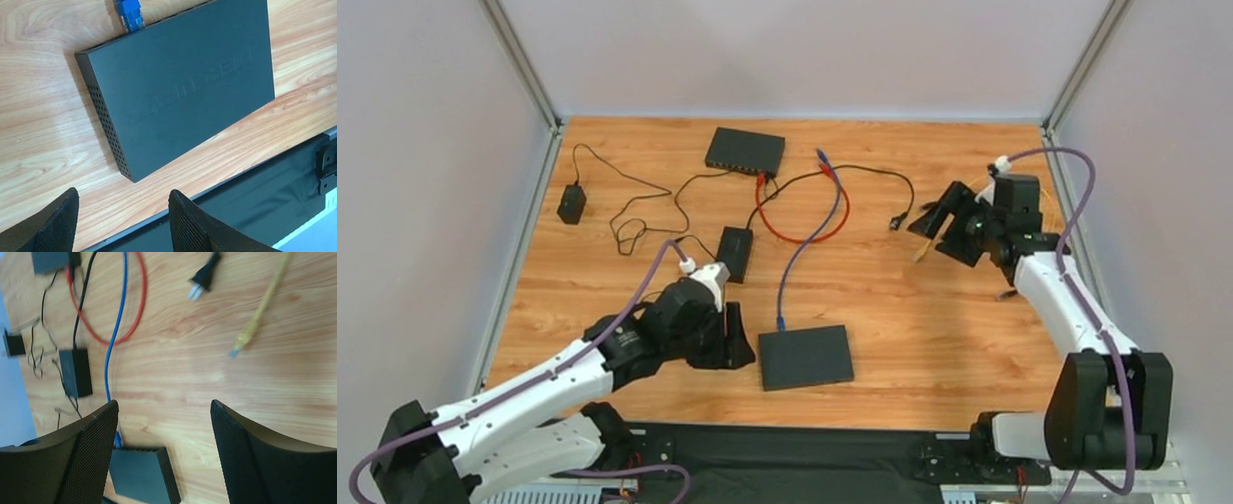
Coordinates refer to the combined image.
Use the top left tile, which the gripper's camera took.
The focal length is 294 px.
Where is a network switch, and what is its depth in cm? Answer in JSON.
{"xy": [188, 72], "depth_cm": 21.4}
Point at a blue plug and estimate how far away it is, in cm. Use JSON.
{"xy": [126, 4], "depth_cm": 18.7}
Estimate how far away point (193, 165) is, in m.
0.28
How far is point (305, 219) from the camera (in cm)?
39.6
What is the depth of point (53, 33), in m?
0.19
